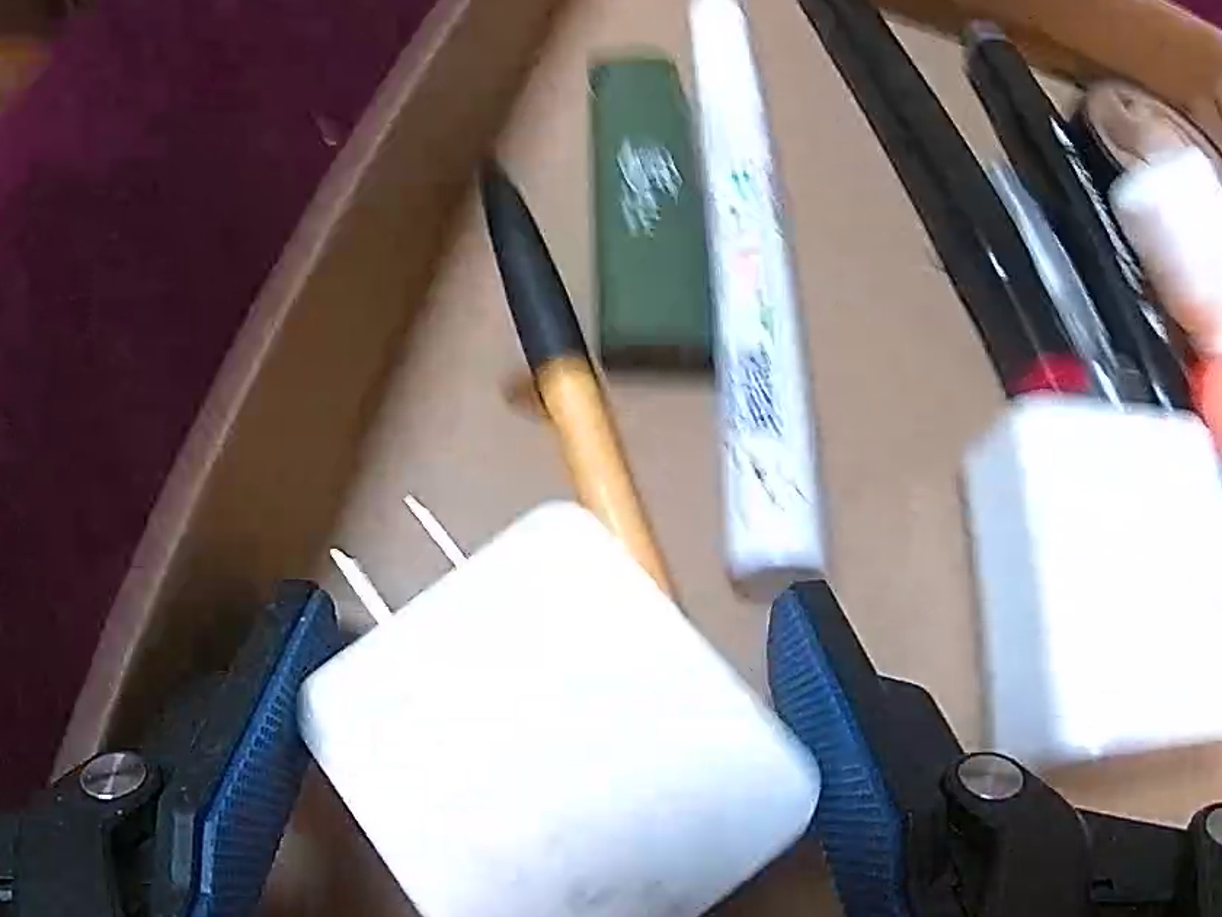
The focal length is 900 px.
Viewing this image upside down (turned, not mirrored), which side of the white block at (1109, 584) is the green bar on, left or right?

right

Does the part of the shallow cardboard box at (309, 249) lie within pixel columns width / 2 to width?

no

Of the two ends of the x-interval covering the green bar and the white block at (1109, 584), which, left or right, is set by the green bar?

left

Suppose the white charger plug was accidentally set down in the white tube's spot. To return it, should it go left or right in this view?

left

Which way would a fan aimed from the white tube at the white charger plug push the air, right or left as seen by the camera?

left

